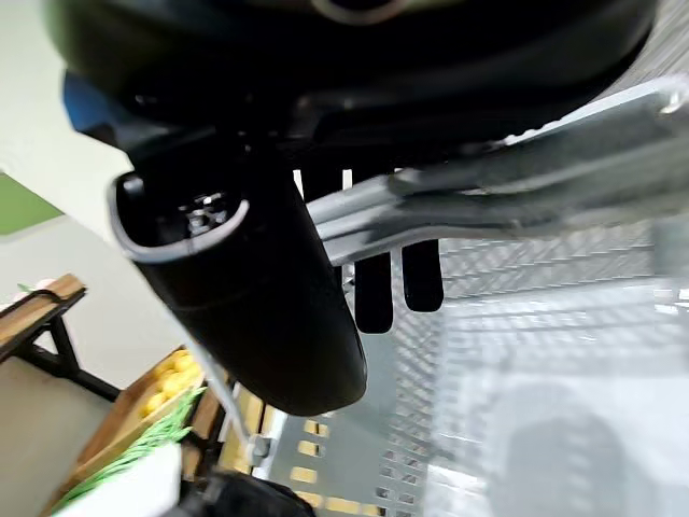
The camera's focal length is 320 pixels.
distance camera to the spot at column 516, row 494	27.5 centimetres.
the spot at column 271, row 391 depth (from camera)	8.2 centimetres.
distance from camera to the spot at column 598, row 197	9.2 centimetres.
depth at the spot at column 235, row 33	4.1 centimetres.
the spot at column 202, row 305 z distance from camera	6.1 centimetres.
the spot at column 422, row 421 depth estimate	31.5 centimetres.
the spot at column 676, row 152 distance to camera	8.2 centimetres.
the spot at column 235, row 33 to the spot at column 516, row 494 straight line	35.8 centimetres.
